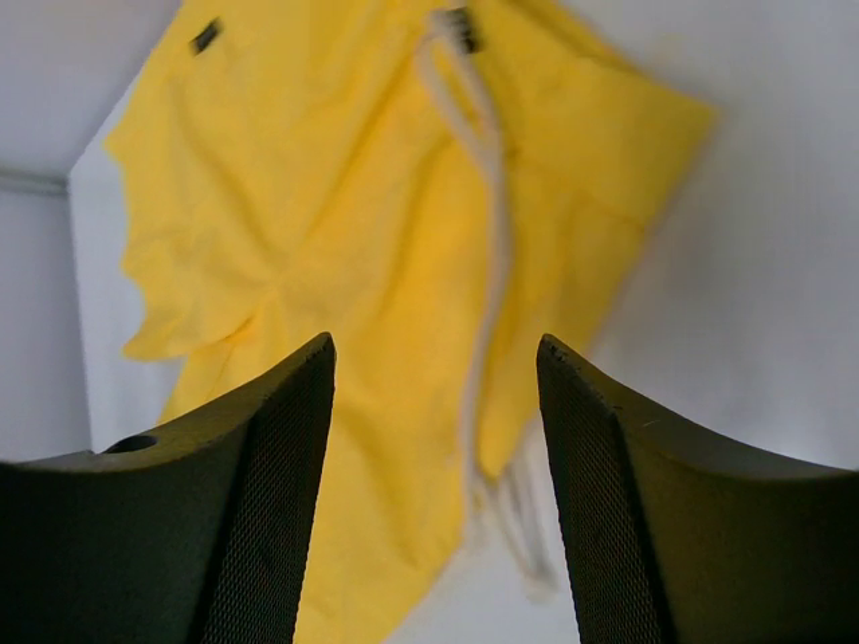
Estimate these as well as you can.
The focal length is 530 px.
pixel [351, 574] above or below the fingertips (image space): below
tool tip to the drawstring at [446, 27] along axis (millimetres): 249
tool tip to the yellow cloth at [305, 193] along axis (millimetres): 233
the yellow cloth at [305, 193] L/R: left
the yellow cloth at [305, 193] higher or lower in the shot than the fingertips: higher
